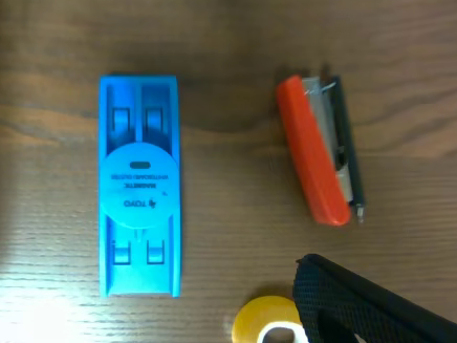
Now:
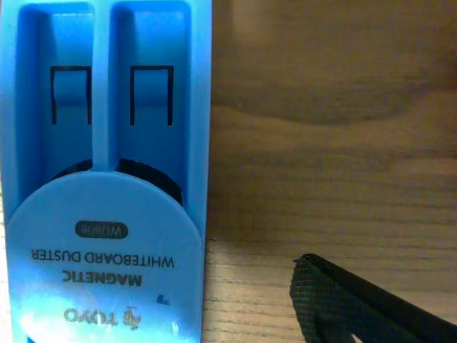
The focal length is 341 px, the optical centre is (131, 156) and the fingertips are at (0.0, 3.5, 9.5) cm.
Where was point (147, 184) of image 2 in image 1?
[157, 147]
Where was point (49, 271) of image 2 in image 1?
[118, 183]
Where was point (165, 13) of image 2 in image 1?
[159, 88]
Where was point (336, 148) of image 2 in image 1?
[229, 142]
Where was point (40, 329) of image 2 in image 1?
[113, 211]
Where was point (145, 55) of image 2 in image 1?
[151, 103]
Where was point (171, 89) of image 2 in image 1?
[162, 117]
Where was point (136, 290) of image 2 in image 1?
[154, 190]
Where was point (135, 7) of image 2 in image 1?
[148, 85]
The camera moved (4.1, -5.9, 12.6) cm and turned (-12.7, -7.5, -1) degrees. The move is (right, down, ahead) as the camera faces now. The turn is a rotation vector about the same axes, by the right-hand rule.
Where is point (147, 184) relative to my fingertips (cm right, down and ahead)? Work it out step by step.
Same point in image 1: (157, 147)
Lens distortion: small
Without the rotation = (157, 147) rotated by (12.7, 7.5, 1) degrees = (205, 69)
Disparity in y = 69 - 184 = -115 px
Pixels from centre = 69 - 156 = -87 px
Depth = (focal length × move down - pixels from centre × move ahead) / disparity = (341 × (-5.9) - (-87) × 12.6) / (-115) = (-2011.9 - (-1096.2)) / (-115) = -915.7 / (-115) = 8.0 cm
Right of the camera = (x - centre x) × depth / focal length = (147 - 131) × 8.0 / 341 = 0.4 cm
Down from the camera = (y - centre y) × depth / focal length = (184 - 156) × 8.0 / 341 = 0.7 cm
From the fingertips = (right, down, depth) - fingertips = (0.4, 0.7, 8.0) - (0.0, 3.5, 9.5) = (0.4, -2.8, -1.5) cm
Between the fingers? no
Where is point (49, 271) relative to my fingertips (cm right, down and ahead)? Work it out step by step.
Same point in image 1: (118, 183)
Lens distortion: small
Without the rotation = (118, 183) rotated by (12.7, 7.5, 1) degrees = (163, 107)
Disparity in y = 107 - 271 = -164 px
Pixels from centre = 107 - 156 = -49 px
Depth = (focal length × move down - pixels from centre × move ahead) / disparity = (341 × (-5.9) - (-49) × 12.6) / (-164) = (-2011.9 - (-617.4)) / (-164) = -1394.5 / (-164) = 8.5 cm
Right of the camera = (x - centre x) × depth / focal length = (49 - 131) × 8.5 / 341 = -2.0 cm
Down from the camera = (y - centre y) × depth / focal length = (271 - 156) × 8.5 / 341 = 2.9 cm
From the fingertips = (right, down, depth) - fingertips = (-2.0, 2.9, 8.5) - (0.0, 3.5, 9.5) = (-2.0, -0.6, -1.0) cm
Between the fingers? maybe
